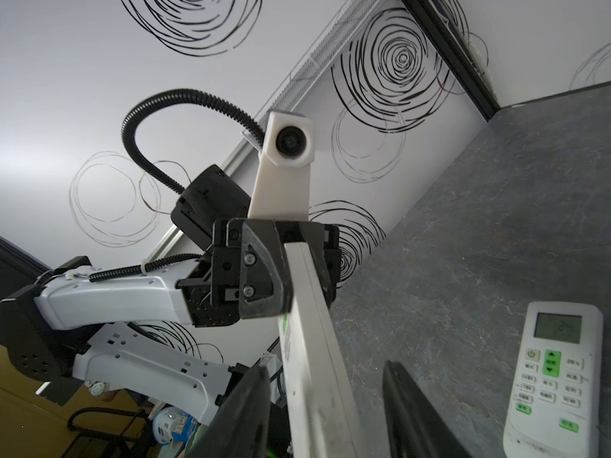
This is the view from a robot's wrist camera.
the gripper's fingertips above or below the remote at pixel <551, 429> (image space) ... Above
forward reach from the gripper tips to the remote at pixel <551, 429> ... 5 centimeters
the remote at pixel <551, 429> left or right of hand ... Right
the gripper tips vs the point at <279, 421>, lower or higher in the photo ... Higher
